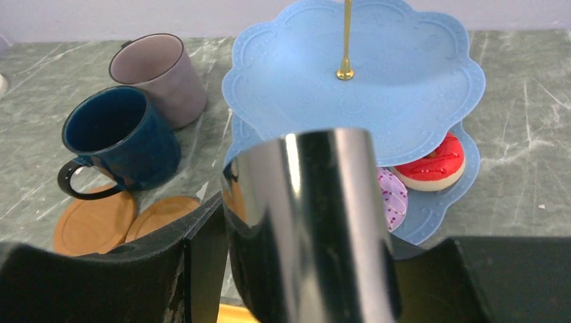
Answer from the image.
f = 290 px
Q: depth check: the spot at 157,65 vs the spot at 122,32, which is farther
A: the spot at 122,32
Q: please estimate depth for the spot at 520,21
Answer in centimetres.
A: 39.5 cm
Q: I want to know how far the spot at 122,32 is from the spot at 520,21. Answer in centimetres.
A: 63.1 cm
Q: Can you tell how far the spot at 145,43 is from the camera in centimetres?
A: 35.8 cm
Q: Given the spot at 209,160 and the spot at 181,299, return the one farther from the camera.
A: the spot at 209,160
Q: If I'm looking through this camera, how far away is the spot at 196,240 in centimetres?
A: 8.8 cm
Q: Please compute the straight-line distance between the spot at 209,160 and the spot at 181,299. Answer in centimetres.
A: 28.5 cm
